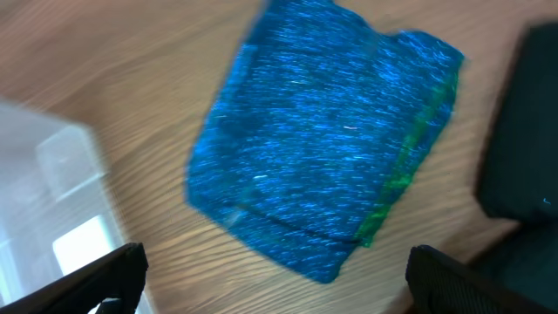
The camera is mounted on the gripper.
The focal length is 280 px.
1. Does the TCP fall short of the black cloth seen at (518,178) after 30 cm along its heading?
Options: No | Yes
No
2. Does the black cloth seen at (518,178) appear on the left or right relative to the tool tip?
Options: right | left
right
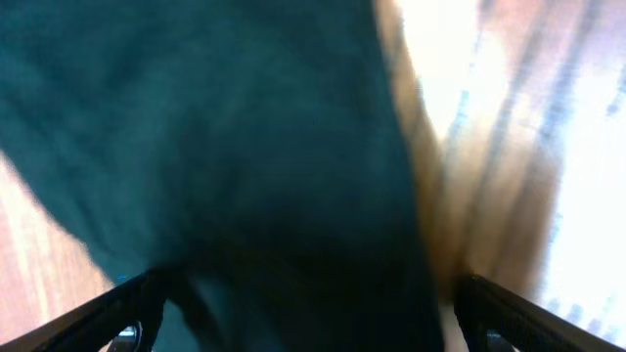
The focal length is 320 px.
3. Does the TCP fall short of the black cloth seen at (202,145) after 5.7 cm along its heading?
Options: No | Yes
No
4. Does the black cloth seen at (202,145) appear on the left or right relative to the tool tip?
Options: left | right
left
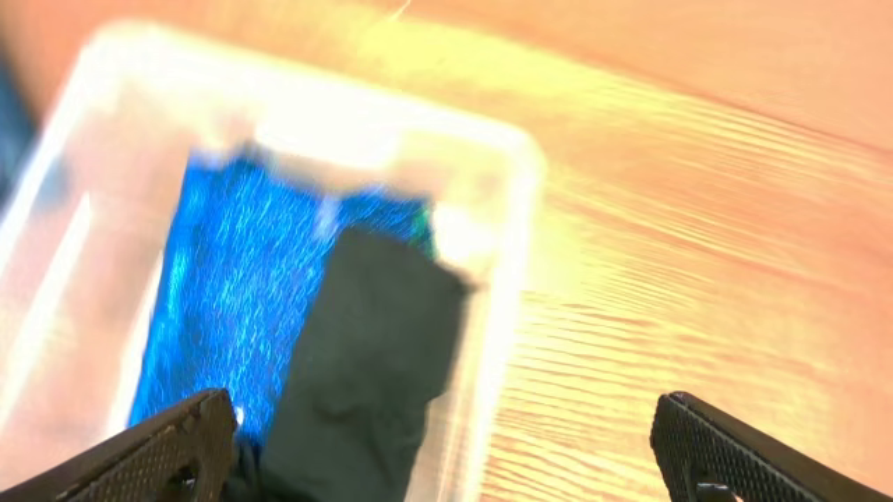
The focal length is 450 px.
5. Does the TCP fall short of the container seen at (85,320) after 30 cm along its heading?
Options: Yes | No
No
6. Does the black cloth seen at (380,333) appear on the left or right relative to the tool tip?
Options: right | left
left
